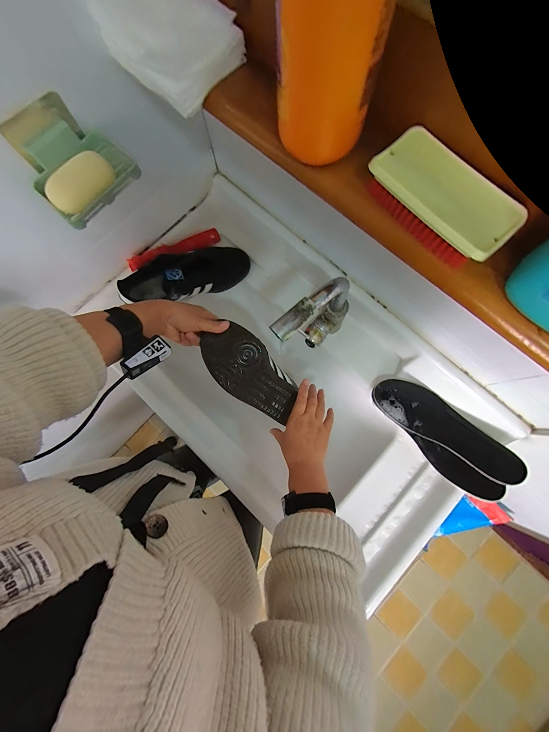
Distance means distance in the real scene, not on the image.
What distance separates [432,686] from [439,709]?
2.39 inches

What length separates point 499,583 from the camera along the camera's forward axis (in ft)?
4.087

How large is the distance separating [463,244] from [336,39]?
180 mm

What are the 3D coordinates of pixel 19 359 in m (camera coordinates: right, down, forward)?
(-0.267, -0.007, 0.281)

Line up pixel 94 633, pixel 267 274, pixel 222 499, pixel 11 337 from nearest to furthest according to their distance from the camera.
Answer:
pixel 94 633
pixel 11 337
pixel 222 499
pixel 267 274

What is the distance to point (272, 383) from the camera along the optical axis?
52.6 cm

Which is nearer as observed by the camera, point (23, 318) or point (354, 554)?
point (23, 318)

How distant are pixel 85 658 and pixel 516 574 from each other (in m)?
1.773

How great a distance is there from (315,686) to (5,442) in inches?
13.98

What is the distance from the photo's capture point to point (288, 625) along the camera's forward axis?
0.264m

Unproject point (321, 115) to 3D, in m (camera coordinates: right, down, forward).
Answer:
(0.042, -0.225, 0.242)

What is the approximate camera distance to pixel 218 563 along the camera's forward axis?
352 mm

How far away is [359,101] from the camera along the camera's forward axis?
22.9cm

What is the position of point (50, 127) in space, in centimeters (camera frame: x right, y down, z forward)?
(-29.7, -31.6, 35.8)

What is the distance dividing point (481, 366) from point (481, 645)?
5.090 feet

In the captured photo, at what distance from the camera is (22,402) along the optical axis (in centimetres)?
26.0

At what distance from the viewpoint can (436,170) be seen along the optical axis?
0.784 feet

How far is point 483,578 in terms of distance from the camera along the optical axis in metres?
1.293

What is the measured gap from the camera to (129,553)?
0.749 ft

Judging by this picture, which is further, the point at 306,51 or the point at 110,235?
the point at 110,235

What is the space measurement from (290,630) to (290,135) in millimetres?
482

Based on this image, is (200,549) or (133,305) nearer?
(200,549)

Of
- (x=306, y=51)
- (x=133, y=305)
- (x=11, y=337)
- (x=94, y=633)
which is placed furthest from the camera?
(x=133, y=305)
